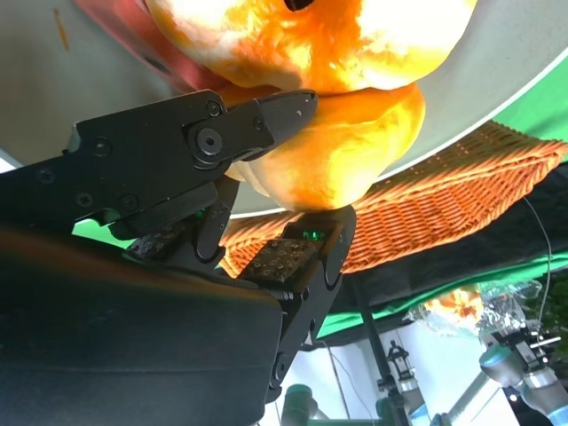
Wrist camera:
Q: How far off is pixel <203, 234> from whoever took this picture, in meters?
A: 0.117
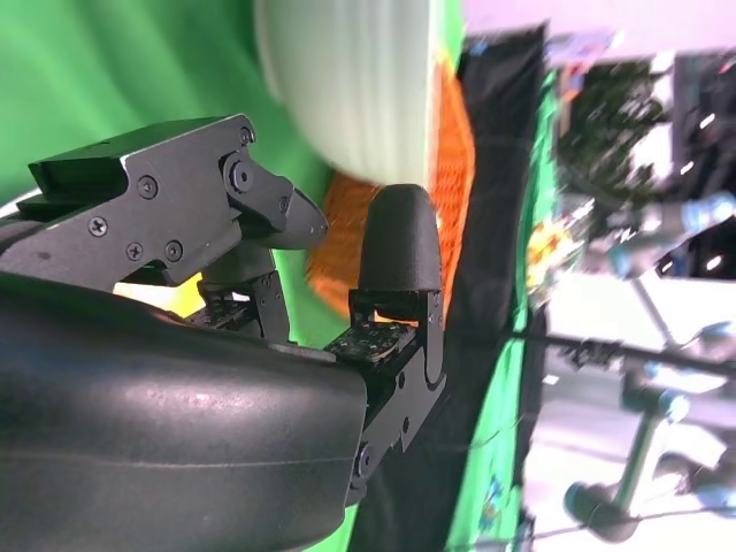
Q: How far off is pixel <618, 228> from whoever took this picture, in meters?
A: 1.146
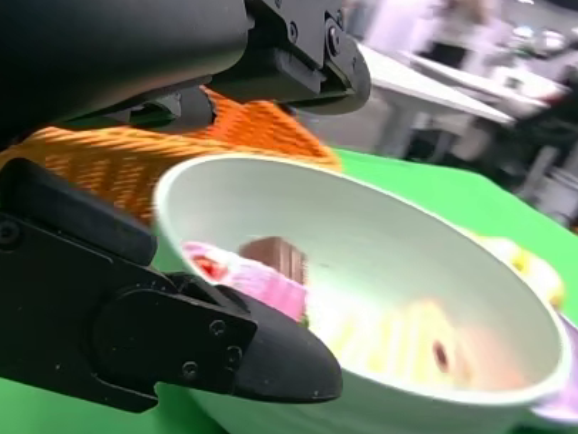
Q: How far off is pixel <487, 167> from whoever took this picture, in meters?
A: 2.044
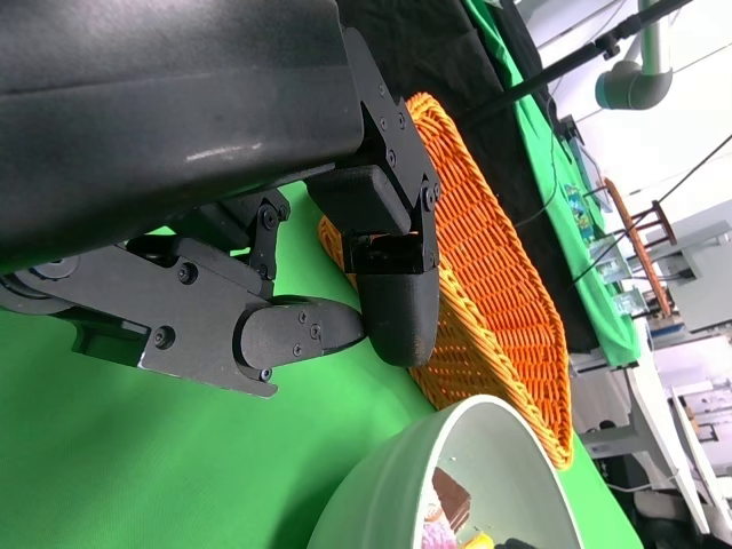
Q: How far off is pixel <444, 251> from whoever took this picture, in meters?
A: 0.459
